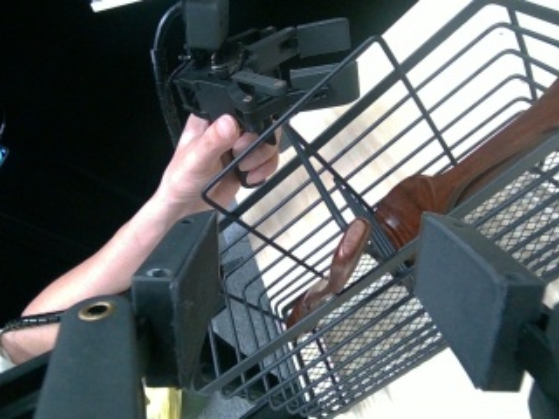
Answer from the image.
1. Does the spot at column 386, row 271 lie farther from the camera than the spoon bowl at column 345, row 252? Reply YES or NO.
YES
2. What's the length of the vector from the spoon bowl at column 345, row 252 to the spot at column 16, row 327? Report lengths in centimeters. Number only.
39
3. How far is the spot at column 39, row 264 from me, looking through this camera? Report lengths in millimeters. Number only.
1029
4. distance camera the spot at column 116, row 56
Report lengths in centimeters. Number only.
89
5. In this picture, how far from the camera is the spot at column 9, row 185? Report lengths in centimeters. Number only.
98
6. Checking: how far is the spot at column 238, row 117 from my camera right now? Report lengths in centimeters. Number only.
24
